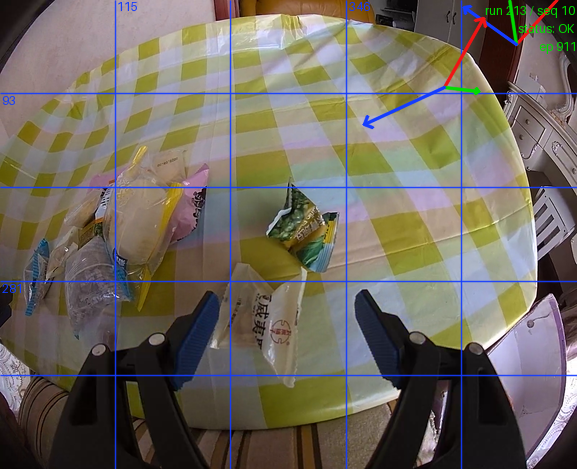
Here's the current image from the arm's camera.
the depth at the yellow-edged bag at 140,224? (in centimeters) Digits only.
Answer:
12.1
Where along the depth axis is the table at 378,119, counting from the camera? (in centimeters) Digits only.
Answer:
26.8
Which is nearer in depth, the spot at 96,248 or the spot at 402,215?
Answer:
spot at 96,248
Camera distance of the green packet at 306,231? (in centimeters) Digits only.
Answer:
15.3
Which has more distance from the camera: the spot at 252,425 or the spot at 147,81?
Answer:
spot at 147,81
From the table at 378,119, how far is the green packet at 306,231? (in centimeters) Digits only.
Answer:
23.3
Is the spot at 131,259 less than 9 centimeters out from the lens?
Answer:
no
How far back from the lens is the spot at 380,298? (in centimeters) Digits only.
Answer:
14.9
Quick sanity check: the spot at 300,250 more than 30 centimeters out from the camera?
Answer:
no
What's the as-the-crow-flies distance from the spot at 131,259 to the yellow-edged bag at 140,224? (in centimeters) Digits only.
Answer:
2.7
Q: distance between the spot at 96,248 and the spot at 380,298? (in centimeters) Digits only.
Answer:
23.3
